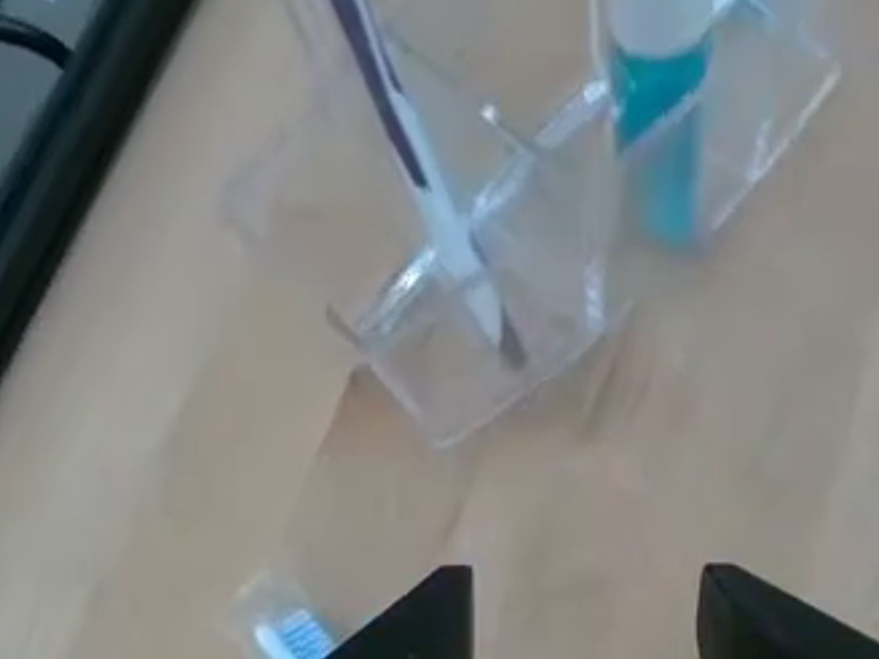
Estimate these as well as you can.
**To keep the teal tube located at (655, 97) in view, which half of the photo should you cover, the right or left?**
left

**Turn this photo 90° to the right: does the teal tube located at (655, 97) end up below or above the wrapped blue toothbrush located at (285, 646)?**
below

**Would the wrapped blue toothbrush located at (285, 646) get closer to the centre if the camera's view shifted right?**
no

